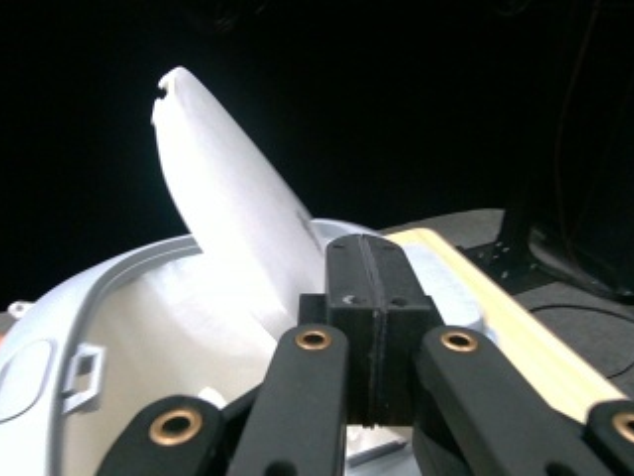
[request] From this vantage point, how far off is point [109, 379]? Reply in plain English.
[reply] 0.7 feet.
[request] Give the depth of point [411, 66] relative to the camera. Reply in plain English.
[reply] Close to 4.2 feet.
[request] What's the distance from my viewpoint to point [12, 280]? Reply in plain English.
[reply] Point [12, 280] sits about 4.0 feet away.
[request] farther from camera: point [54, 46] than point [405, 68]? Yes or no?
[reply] No.
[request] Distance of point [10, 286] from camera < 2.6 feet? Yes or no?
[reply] No.
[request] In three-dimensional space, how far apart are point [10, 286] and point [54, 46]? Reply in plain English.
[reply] About 2.3 feet.
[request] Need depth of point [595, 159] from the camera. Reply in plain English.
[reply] Maybe 4.7 feet.
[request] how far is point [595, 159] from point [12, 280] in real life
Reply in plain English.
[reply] About 6.1 feet.
